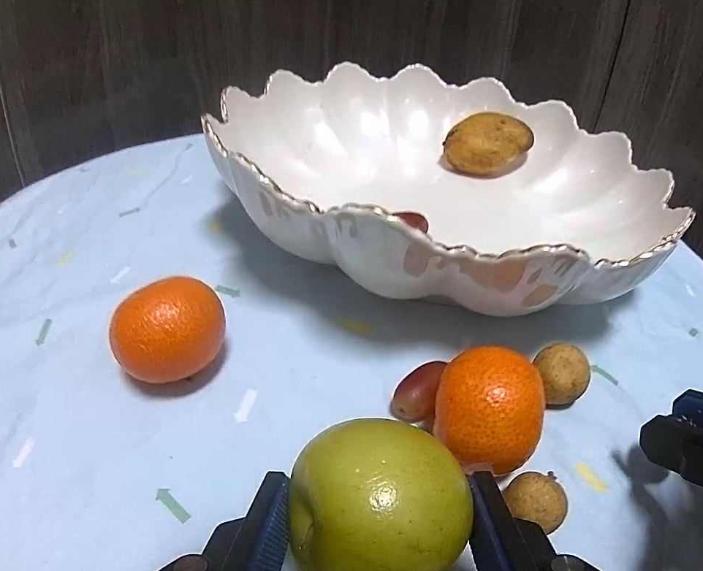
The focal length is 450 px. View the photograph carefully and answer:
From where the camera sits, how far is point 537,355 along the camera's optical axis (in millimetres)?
176

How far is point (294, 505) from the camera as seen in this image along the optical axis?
95mm

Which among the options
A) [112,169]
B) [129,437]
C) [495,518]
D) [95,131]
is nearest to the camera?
[495,518]

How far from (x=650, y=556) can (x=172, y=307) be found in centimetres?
20.0

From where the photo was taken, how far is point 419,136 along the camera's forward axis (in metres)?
0.35

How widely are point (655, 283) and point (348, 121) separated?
0.832 ft

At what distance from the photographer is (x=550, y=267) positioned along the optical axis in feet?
0.47

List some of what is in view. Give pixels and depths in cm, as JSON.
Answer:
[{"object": "green apple", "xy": [380, 512], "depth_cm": 8.1}, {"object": "small red fruit", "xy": [416, 388], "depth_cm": 16.1}]

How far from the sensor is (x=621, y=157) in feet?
0.91

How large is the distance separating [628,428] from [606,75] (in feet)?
1.30

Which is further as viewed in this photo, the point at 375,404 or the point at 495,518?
the point at 375,404

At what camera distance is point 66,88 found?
0.35 meters

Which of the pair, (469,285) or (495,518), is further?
(469,285)

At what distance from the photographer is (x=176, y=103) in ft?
1.52

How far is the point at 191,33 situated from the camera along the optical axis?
0.43 m

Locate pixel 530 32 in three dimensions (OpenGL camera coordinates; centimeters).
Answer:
(18.9, 29.3, -41.6)

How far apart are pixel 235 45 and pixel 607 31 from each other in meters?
0.42

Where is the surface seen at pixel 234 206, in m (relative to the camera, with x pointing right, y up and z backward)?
(-0.075, 0.053, -0.283)
